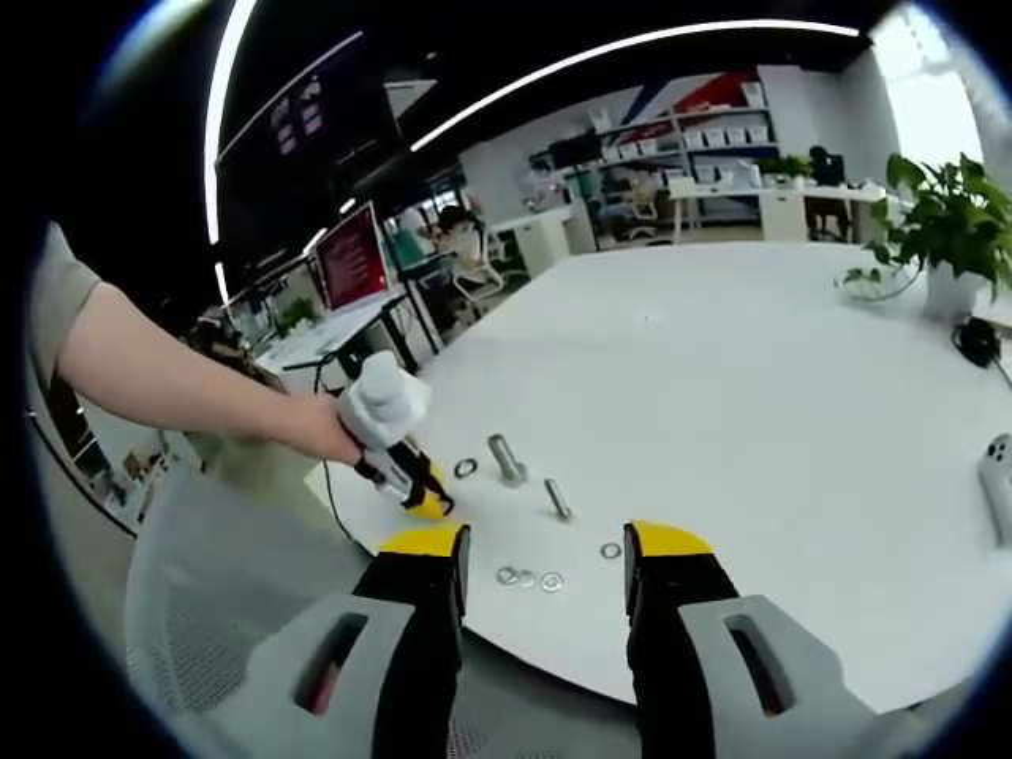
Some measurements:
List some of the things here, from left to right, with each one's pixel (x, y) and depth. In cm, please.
1. white desk: [294, 358]; 75.0 cm
2. red screen monitor: [350, 256]; 76.2 cm
3. black rubber ring: [464, 468]; 43.5 cm
4. white office chair: [484, 274]; 258.3 cm
5. silver metal bolt: [513, 472]; 37.6 cm
6. white desk: [543, 241]; 343.8 cm
7. silver metal washer: [552, 582]; 26.3 cm
8. white desk: [783, 215]; 191.4 cm

